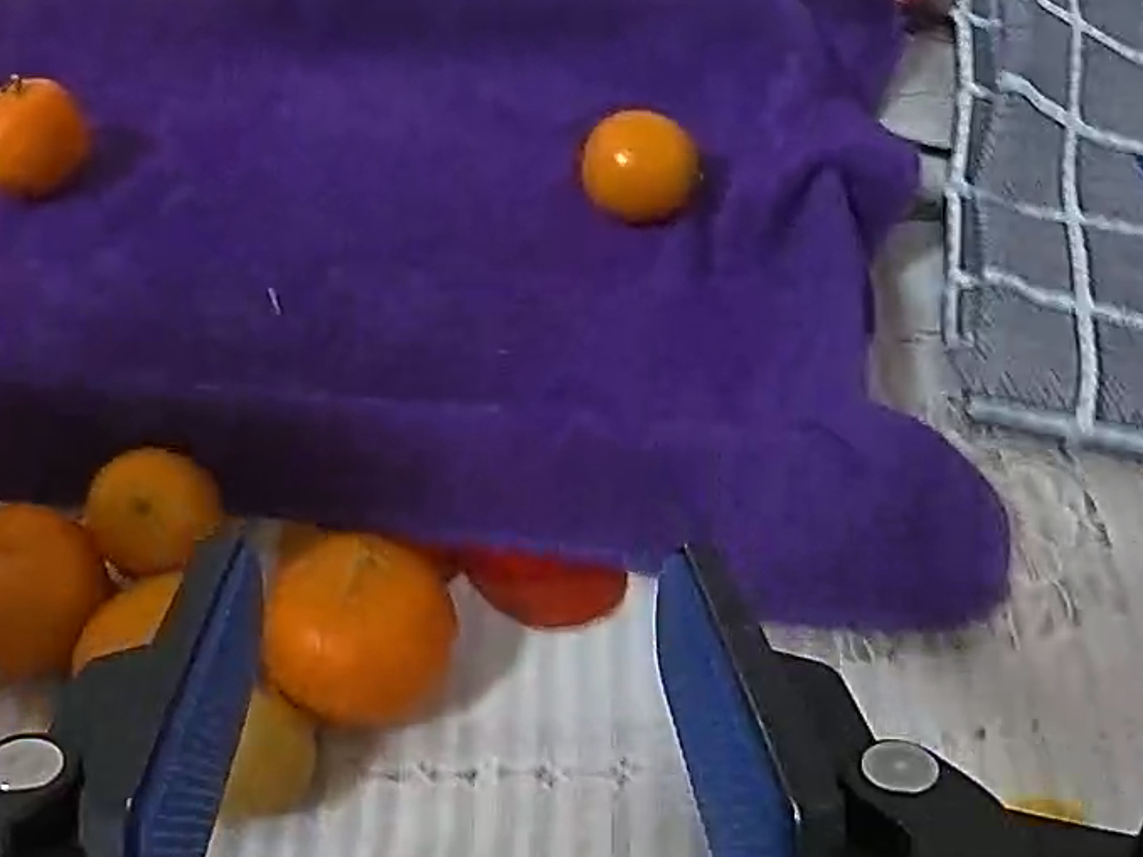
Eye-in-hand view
gripper aperture needed for the small smooth orange at <637, 164> (metres)? Somewhere near 0.03 m.
Tell me the distance between the camera and the small smooth orange at <637, 164>. Answer in metres. The depth is 0.29 m.
